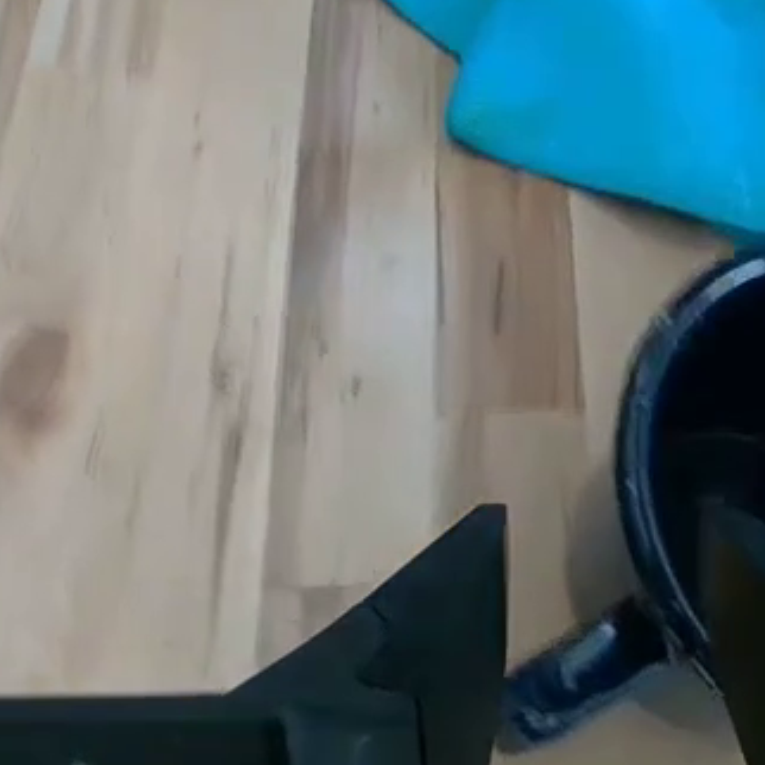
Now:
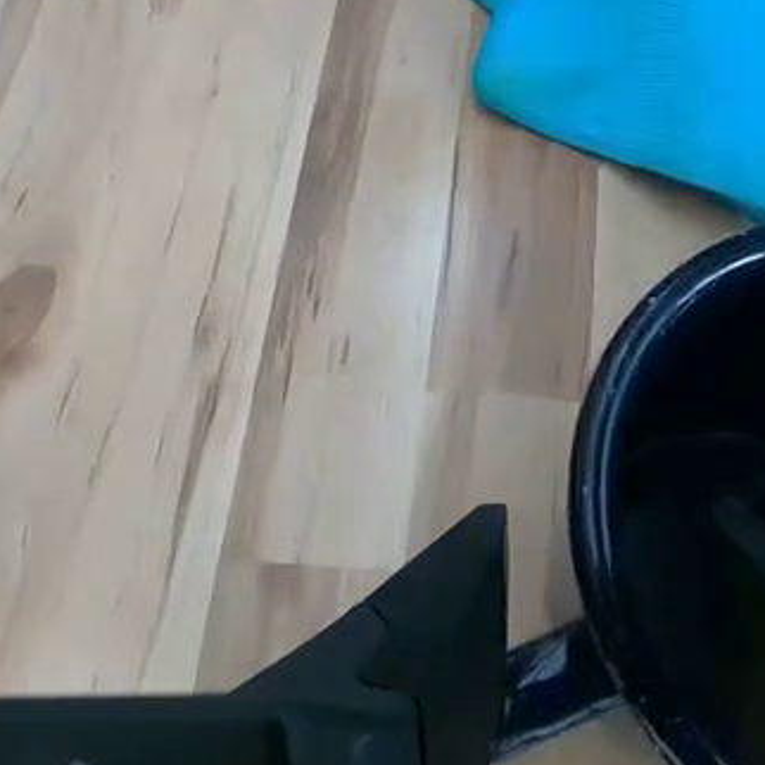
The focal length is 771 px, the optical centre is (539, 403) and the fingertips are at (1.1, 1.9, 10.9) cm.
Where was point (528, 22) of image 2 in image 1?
[498, 61]
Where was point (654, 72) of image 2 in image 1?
[614, 103]
